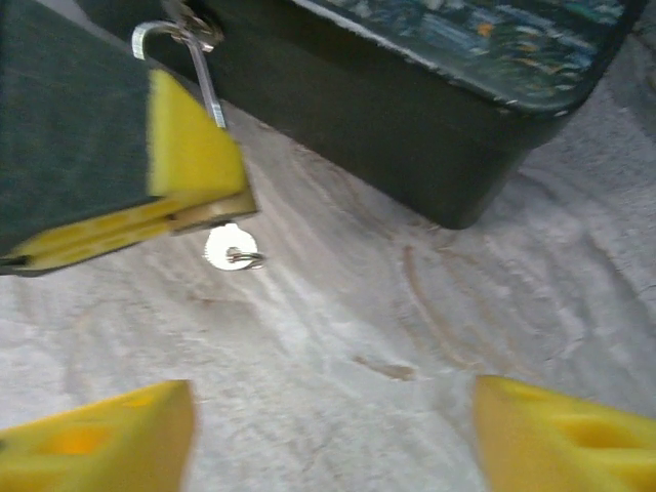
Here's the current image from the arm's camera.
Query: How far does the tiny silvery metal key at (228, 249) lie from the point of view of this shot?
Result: 17.1 cm.
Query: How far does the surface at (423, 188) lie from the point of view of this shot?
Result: 14.8 cm.
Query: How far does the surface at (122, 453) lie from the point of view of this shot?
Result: 6.4 cm.
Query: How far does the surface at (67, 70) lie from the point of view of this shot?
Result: 9.2 cm.
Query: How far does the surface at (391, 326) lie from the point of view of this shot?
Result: 15.9 cm.
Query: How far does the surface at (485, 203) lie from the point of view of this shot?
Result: 14.6 cm.
